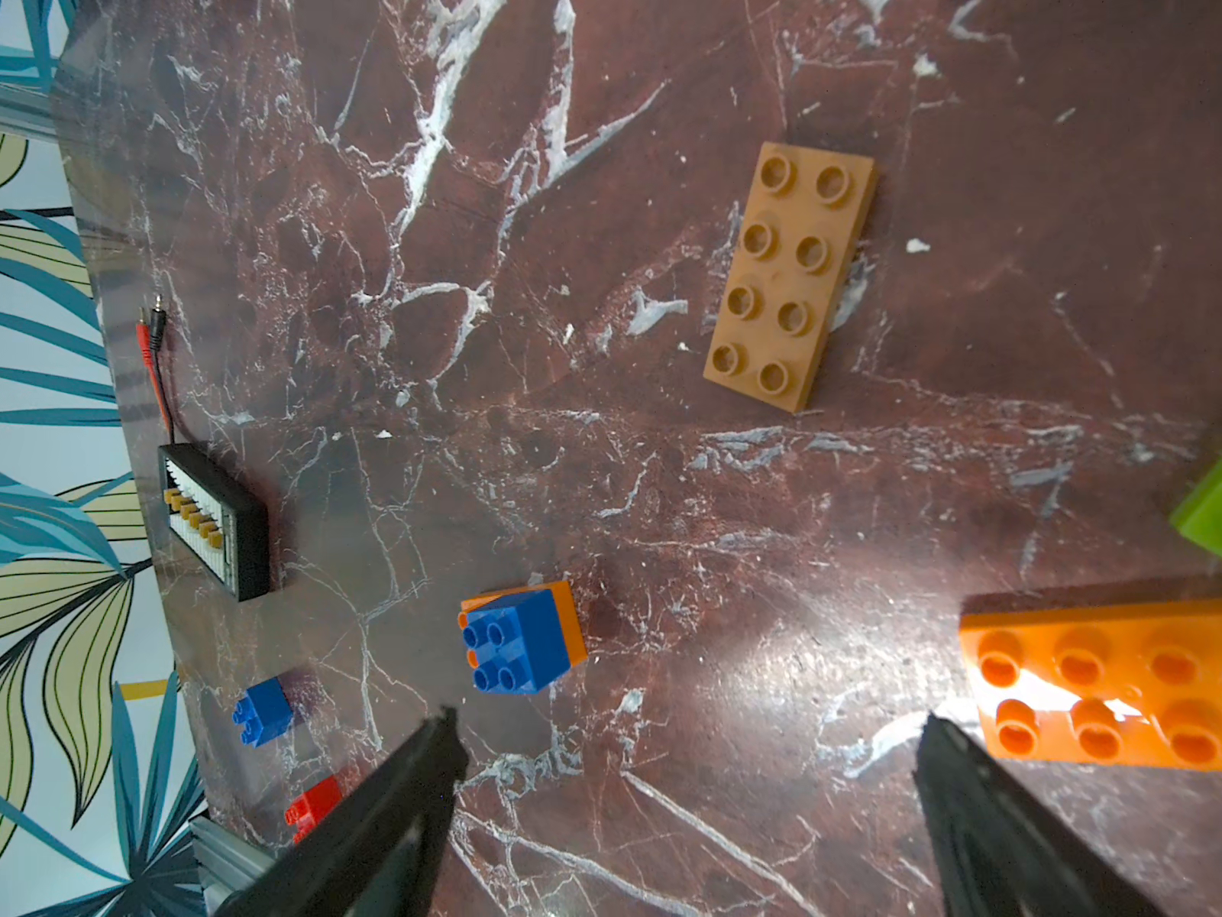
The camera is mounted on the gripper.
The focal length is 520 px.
width of the blue lego brick at (x=515, y=635) - 0.036 metres
point-to-point distance the orange brick at (x=1203, y=685)–the blue lego brick at (x=515, y=635) - 0.195 metres
nearer the camera, the orange brick at (x=1203, y=685) or the blue lego brick at (x=515, y=635) - the orange brick
